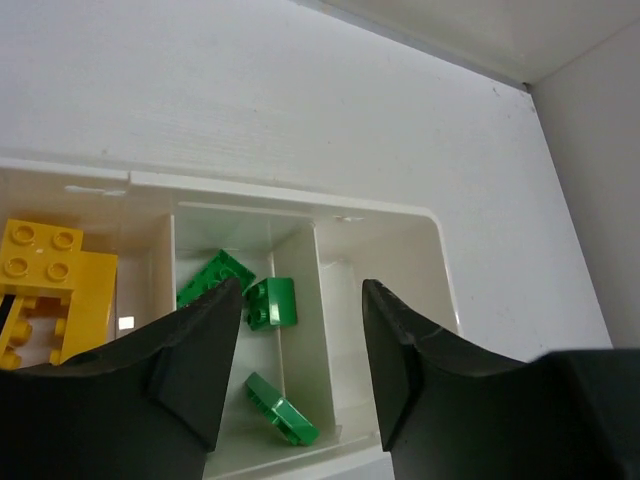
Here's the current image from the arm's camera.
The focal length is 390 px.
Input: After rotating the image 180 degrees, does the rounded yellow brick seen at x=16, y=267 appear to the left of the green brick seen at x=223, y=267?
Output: no
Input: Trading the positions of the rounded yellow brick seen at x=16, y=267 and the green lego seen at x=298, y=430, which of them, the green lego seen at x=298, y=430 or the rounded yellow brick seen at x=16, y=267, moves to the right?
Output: the rounded yellow brick
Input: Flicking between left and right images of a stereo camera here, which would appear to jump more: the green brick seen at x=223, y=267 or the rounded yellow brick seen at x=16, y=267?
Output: the rounded yellow brick
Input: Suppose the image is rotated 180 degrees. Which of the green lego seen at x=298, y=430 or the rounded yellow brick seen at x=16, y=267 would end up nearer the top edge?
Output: the green lego
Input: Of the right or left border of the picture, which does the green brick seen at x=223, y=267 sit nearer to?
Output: left
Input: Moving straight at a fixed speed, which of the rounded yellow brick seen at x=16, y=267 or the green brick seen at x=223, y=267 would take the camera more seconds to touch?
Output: the green brick
